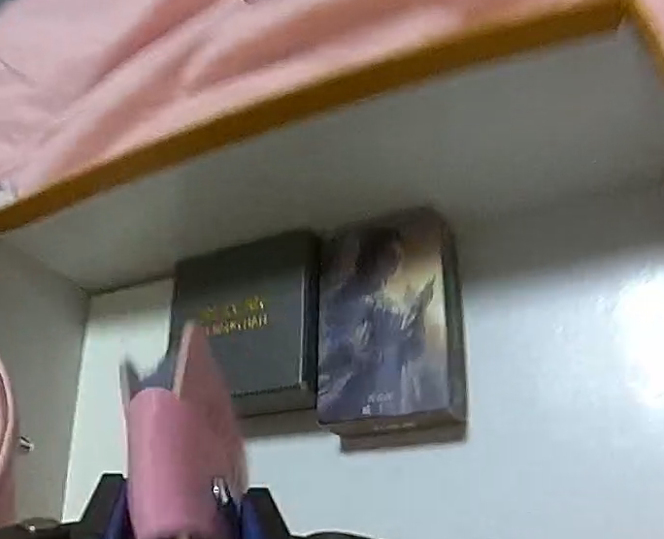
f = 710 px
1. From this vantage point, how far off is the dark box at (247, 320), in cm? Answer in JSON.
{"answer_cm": 31.5}
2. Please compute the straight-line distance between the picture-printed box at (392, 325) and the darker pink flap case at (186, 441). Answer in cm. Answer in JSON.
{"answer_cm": 17.0}
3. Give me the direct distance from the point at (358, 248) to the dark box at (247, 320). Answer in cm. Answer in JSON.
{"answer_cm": 5.8}
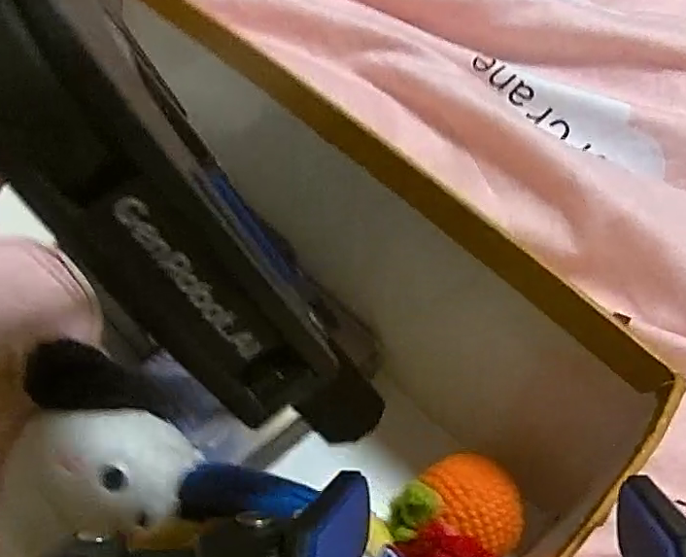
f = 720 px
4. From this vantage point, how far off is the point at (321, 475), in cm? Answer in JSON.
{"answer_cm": 27.8}
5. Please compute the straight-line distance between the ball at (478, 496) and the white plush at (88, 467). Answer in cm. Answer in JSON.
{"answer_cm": 12.9}
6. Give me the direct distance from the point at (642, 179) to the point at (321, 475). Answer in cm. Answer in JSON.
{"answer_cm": 25.2}
